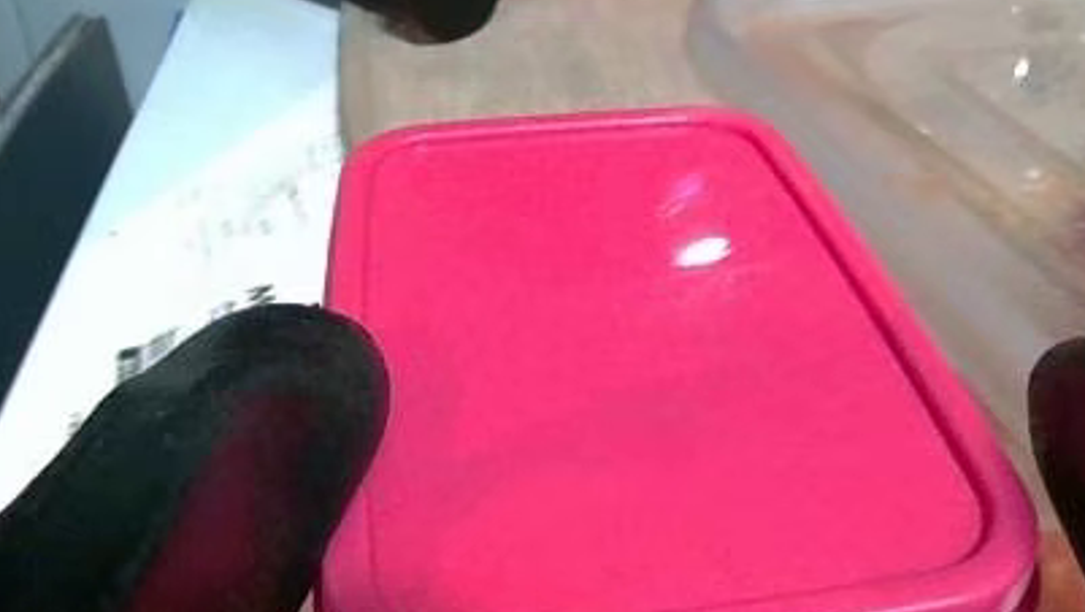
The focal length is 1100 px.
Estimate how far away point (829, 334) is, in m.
0.120
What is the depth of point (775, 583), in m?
0.091
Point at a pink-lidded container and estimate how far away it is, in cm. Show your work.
Position in the image: (683, 551)
Endpoints: (350, 509), (1029, 509)
Span in pixels = 1029 − 350 = 679 px
Actual span ≈ 6.0 cm
Depth = focal length × actual span / span in pixels = 1100 × 6.0 / 679 = 9.7 cm
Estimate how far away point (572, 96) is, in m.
0.333
